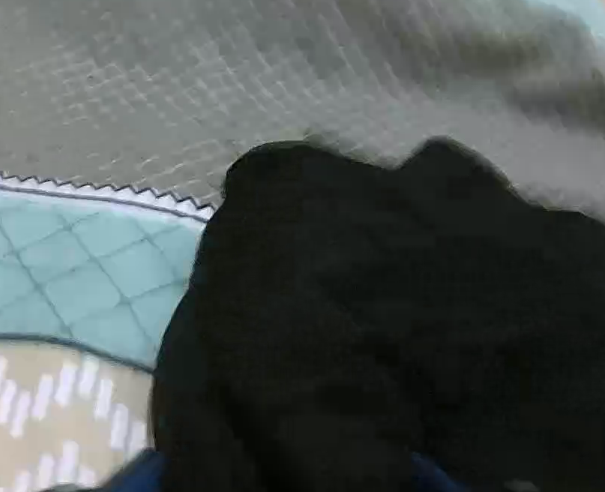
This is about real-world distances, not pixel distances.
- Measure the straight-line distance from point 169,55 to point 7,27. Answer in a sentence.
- The vector from point 169,55 to point 7,27 has a length of 11.7 cm.
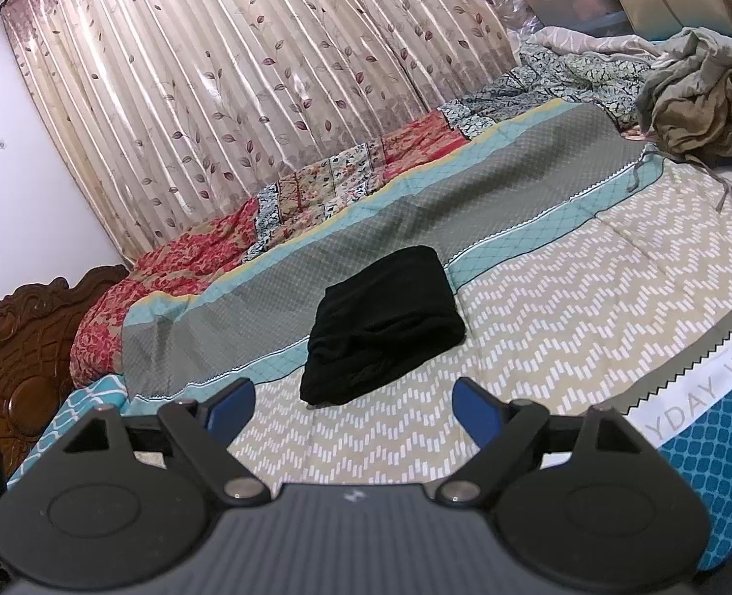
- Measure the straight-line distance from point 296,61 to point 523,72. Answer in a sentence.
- The vector from point 296,61 to point 523,72 has a length of 84.6 cm.
